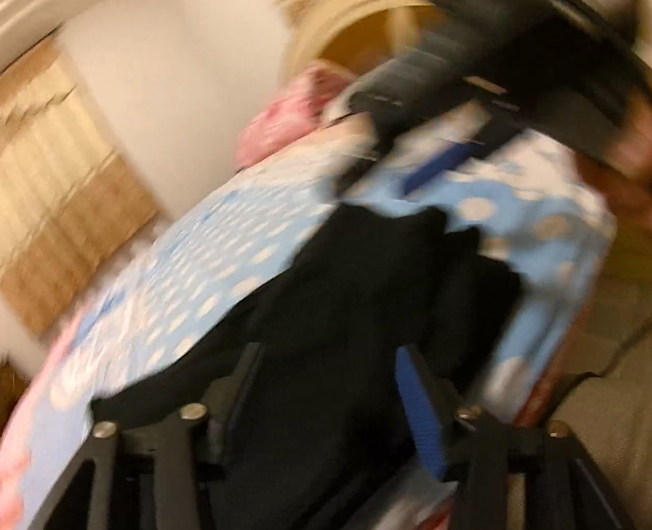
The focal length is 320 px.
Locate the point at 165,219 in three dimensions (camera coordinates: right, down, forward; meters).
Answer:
(-1.218, -0.346, 2.151)

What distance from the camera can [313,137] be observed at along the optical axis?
3.347 ft

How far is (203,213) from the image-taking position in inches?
40.96

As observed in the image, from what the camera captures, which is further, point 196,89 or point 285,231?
point 196,89

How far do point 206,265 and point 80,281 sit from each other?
2.041 meters

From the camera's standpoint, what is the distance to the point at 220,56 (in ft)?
6.385

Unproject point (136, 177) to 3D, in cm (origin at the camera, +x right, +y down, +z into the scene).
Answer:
(-138.9, -64.6, 193.6)

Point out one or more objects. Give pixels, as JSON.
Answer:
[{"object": "black pants", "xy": [350, 310]}]

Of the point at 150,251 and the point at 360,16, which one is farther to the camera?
the point at 150,251

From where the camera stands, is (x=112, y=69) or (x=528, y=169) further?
(x=112, y=69)

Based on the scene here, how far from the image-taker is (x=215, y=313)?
332 millimetres

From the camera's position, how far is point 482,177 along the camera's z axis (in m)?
0.288

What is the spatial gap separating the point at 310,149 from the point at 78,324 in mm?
1062

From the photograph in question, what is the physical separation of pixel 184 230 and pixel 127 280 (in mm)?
268

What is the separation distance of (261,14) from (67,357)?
1872 mm

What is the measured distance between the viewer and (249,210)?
64.9 cm

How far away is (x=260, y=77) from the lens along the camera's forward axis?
1811 millimetres

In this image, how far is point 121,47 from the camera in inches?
64.20
